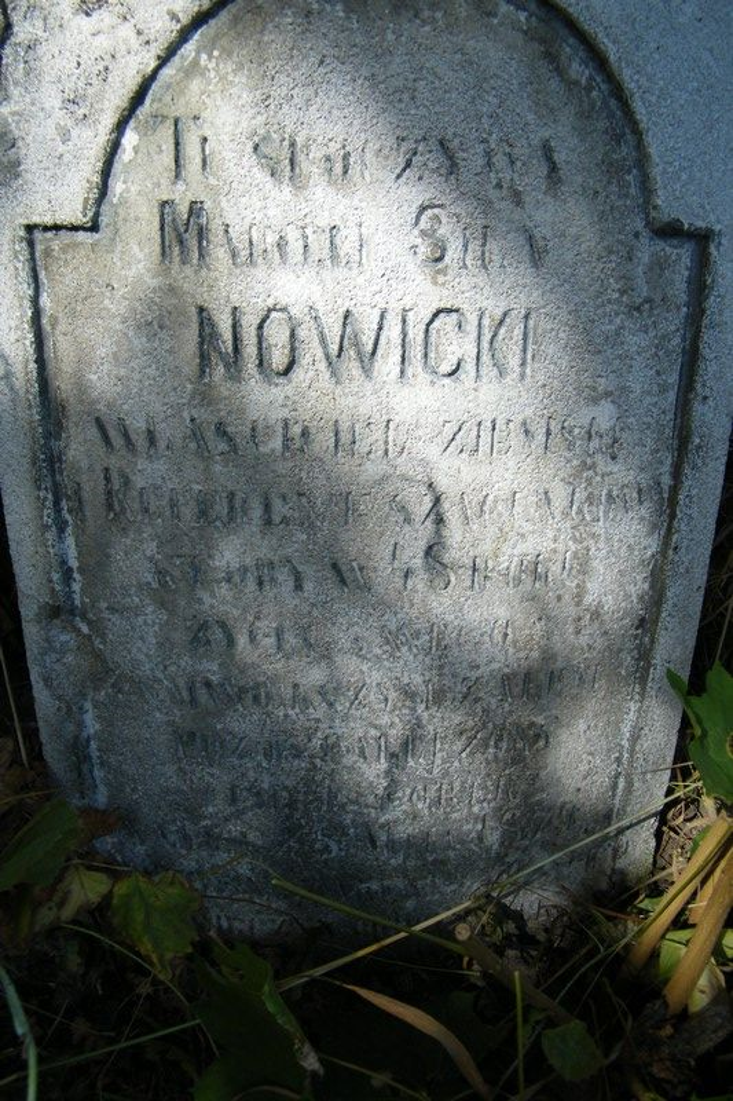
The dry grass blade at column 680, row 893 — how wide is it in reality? 1.5 cm
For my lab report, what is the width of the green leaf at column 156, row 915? 7.4 cm
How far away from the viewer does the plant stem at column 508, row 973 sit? 84.6 cm
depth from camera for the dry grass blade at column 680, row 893 89.5 cm
